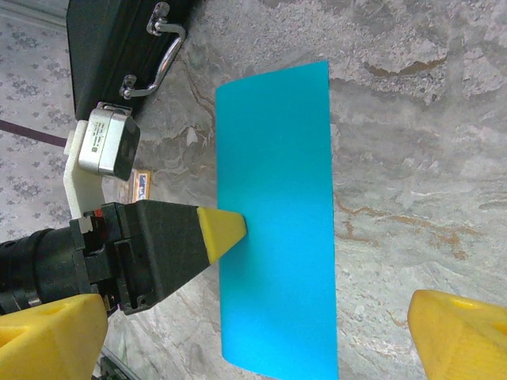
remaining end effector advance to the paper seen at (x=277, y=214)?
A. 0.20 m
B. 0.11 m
B
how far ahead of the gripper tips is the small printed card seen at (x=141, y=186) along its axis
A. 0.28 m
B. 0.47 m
A
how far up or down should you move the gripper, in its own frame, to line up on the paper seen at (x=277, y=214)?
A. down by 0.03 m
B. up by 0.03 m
A
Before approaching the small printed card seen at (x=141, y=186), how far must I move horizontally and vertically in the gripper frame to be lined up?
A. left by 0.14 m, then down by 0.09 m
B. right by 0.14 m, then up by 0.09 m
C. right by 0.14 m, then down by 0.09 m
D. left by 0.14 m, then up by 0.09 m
A
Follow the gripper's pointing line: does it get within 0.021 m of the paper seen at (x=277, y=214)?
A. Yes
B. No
B
